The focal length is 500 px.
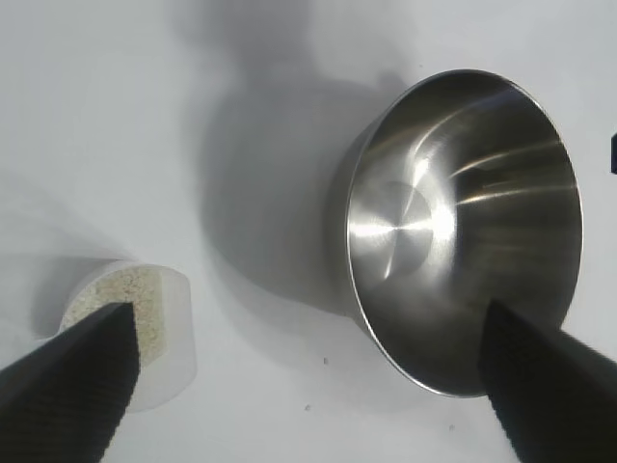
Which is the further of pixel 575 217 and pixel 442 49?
pixel 442 49

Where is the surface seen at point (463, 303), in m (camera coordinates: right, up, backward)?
(0.114, -0.065, -0.382)

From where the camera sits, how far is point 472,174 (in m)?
0.385

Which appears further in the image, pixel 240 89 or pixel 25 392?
pixel 240 89

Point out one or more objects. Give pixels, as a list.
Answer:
- scoop [158, 328]

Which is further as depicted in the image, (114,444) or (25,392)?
(114,444)

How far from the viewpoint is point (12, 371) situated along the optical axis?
87 mm

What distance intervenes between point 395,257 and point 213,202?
0.148 meters

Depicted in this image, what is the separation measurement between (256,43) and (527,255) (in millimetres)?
254

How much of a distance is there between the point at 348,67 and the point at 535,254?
0.204 metres

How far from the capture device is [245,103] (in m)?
0.360

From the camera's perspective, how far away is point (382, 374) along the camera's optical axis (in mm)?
409

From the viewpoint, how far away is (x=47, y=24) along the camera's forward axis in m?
0.302

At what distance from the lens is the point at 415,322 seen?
1.216ft

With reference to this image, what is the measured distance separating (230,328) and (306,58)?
0.690ft

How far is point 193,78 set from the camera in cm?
34.3

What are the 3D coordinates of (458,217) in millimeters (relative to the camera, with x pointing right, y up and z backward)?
(116, 1, -402)

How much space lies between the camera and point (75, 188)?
30.7 centimetres
